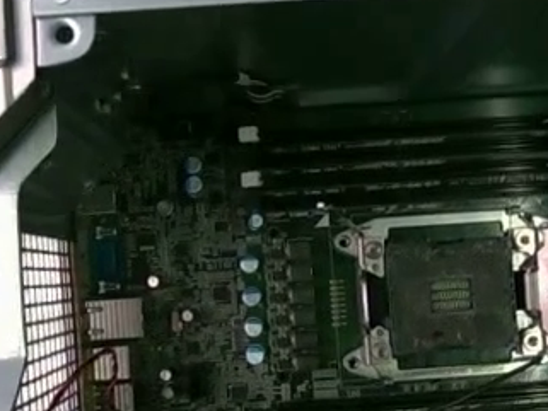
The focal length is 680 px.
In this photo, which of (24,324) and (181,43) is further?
(181,43)

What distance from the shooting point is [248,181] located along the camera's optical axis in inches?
11.77

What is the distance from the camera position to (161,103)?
0.951 ft

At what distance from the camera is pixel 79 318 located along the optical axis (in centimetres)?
27.7

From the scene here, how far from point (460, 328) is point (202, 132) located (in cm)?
15.0

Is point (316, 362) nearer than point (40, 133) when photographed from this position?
No

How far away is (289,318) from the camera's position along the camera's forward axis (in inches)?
12.16

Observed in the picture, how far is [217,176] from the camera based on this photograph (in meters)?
0.32

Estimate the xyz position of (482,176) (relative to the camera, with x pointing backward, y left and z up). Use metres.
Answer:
(-0.317, -0.097, 0.013)

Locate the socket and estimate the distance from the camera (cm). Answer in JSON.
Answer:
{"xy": [441, 297], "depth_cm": 31.1}

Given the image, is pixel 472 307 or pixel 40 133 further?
pixel 472 307

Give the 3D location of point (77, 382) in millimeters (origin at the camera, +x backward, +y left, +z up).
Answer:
(-269, 80, -72)

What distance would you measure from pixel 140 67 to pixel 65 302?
0.10m

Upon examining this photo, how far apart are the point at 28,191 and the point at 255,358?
148mm

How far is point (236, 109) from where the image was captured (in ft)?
1.03

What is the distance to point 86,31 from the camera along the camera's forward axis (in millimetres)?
171

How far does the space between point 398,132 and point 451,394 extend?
0.407 ft

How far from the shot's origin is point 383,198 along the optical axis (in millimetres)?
316
